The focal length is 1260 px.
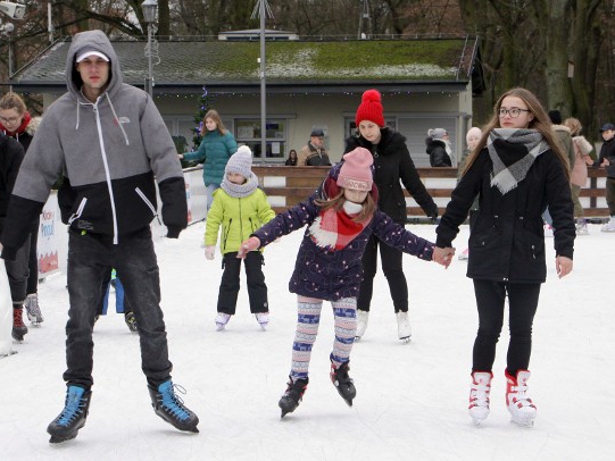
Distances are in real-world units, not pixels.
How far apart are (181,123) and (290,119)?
3.01 meters

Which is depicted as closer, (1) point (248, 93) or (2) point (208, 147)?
(2) point (208, 147)

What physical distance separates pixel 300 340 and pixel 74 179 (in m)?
1.37

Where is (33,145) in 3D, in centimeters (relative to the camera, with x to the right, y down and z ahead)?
(-116, -36, 536)

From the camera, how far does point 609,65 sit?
48151 mm

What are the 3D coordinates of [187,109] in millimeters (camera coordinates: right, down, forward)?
(-3287, -3302, 34479)

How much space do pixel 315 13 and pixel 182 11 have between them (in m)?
7.11

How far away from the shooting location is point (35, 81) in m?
33.1

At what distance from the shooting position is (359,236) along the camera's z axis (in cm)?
598

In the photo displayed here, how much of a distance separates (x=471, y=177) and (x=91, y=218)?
1.72m

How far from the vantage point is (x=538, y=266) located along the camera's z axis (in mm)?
5622

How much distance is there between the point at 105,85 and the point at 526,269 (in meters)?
2.01

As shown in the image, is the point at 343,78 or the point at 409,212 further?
the point at 343,78

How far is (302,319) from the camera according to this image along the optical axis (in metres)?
5.97

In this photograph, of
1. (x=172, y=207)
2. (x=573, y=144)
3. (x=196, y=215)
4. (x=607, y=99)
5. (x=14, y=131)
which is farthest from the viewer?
(x=607, y=99)

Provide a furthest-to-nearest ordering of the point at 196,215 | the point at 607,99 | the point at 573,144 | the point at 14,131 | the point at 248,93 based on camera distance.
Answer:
the point at 607,99 > the point at 248,93 > the point at 196,215 > the point at 573,144 > the point at 14,131

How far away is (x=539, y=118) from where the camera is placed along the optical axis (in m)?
5.72

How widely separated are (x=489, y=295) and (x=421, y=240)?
444 millimetres

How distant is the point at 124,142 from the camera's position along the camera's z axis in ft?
17.4

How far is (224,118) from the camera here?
3438 centimetres

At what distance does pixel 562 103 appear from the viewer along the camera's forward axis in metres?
30.9

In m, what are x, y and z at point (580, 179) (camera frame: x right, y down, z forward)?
(3.56, -0.66, 16.46)

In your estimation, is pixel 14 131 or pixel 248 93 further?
pixel 248 93
